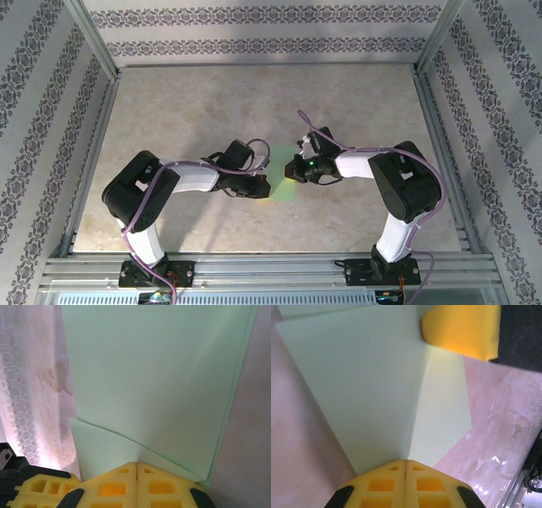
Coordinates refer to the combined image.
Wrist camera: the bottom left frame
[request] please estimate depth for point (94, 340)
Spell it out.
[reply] Nine centimetres.
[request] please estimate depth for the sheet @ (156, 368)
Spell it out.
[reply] Seven centimetres.
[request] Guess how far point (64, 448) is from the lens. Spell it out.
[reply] Seventeen centimetres.
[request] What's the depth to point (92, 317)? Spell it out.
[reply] Nine centimetres.
